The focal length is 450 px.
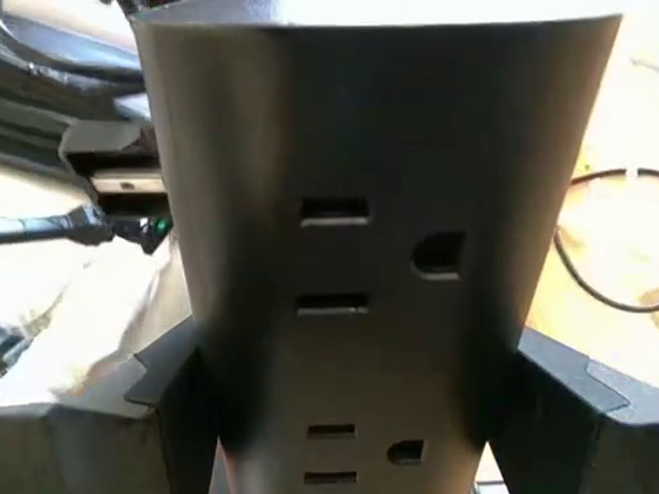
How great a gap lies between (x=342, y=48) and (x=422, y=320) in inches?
1.51

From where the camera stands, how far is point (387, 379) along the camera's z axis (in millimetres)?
71

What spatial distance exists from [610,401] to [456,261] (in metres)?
0.029

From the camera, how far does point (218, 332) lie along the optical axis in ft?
0.231

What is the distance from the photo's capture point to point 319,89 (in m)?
0.048

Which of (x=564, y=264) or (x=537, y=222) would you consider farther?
(x=564, y=264)

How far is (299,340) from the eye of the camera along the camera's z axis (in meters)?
0.067

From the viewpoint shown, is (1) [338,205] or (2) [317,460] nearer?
(1) [338,205]

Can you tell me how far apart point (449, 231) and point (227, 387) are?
0.046 m

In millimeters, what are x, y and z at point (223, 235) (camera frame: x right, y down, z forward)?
(-14, -2, 60)

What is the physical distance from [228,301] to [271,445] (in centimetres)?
3.1

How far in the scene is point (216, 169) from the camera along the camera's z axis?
2.19 inches

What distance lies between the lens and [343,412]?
7.5cm

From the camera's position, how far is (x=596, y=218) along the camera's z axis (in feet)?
0.937

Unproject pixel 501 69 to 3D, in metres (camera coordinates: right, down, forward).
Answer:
(0.018, -0.019, 0.048)

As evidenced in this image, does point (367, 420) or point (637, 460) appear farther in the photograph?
point (367, 420)

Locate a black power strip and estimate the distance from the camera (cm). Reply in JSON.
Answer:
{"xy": [371, 235], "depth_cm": 5.8}

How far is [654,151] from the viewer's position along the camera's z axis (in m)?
0.273
